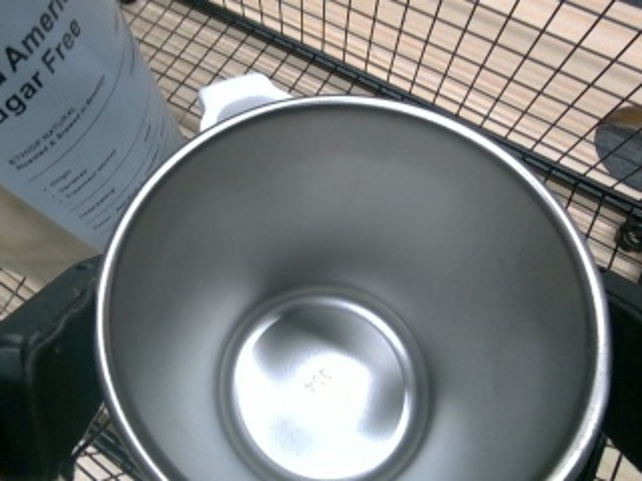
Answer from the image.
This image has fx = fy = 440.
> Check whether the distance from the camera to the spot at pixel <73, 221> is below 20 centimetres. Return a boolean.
true
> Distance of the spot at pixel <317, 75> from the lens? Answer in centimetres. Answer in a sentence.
The spot at pixel <317, 75> appears at a camera distance of 22.8 centimetres.
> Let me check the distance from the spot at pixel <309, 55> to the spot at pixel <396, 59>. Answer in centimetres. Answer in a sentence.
The spot at pixel <396, 59> lies at a distance from the spot at pixel <309, 55> of about 4.6 centimetres.
